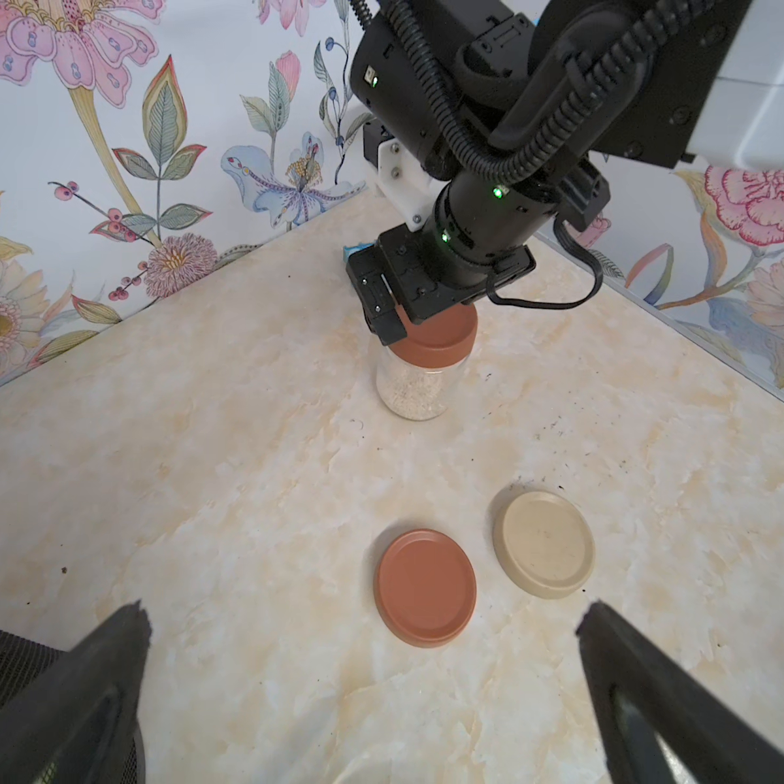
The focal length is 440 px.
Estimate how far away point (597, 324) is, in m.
0.54
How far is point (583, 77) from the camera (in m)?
0.15
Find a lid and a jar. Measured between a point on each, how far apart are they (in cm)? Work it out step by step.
Lid: pixel (426, 581), depth ~ 35.6 cm
Jar: pixel (422, 363), depth ~ 36.8 cm
Offset in the image plane ~ 16.5 cm
Depth offset = 36.8 - 35.6 = 1.2 cm
Total distance = sqrt(offset in the image plane**2 + depth offset**2) = sqrt(16.5**2 + 1.2**2) = 16.5 cm
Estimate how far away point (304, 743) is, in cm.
31.3
